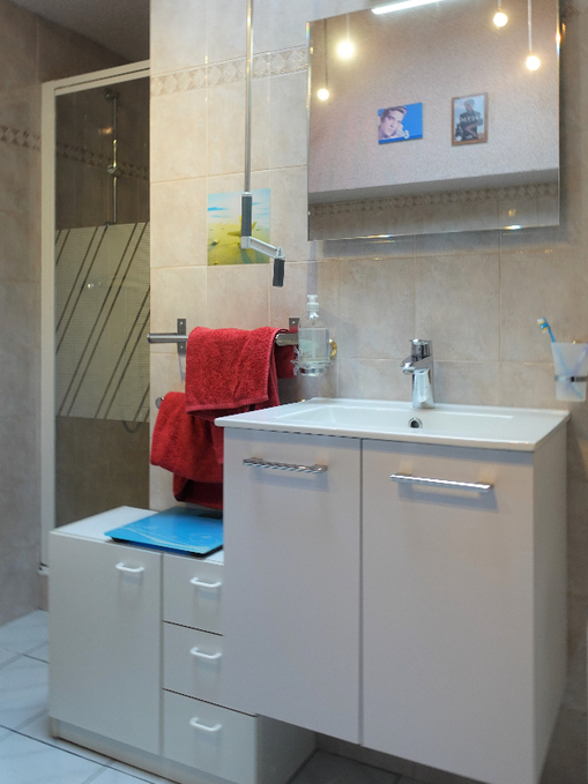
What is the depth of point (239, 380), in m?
1.802
